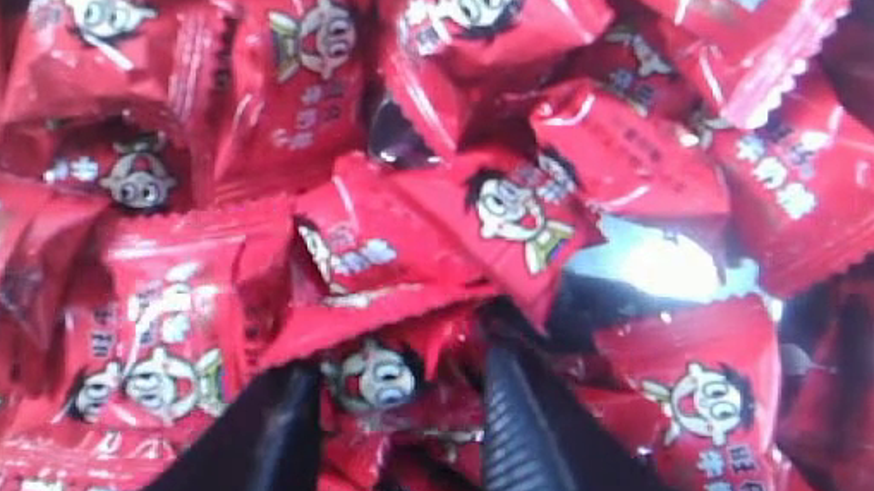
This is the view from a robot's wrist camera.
### Before grasping the red candy @ x=825, y=193, should you move the gripper right? Reply YES or NO.
YES

### by how far is the red candy @ x=825, y=193 above or below the gripper axis in the wrist cam image
Give it in meters.
up 0.026 m

